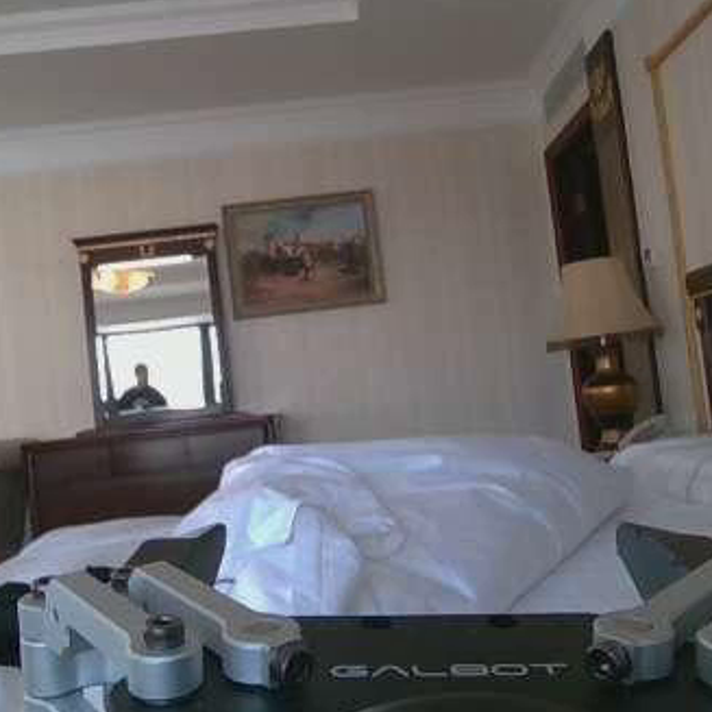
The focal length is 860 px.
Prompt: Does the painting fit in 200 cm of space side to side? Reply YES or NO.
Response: YES

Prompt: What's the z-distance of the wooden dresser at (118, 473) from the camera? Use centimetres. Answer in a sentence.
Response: The wooden dresser at (118, 473) lies at roughly 399 cm from the camera.

